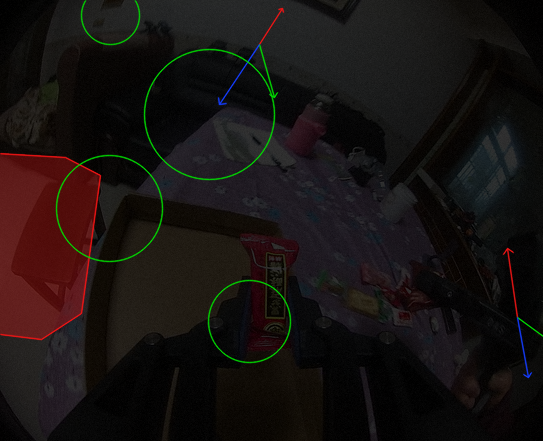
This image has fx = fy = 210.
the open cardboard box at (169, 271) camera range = 0.202 meters
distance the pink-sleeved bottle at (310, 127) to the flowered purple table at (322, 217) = 0.256 meters
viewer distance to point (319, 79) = 1.309 meters
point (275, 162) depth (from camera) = 0.472 meters
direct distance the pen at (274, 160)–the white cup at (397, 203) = 0.386 meters
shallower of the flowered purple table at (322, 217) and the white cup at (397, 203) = The flowered purple table
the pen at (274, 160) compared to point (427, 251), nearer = The pen at (274, 160)
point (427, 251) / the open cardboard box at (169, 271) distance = 0.773 meters
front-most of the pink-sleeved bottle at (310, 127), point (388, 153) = The pink-sleeved bottle at (310, 127)
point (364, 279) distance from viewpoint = 0.334 meters
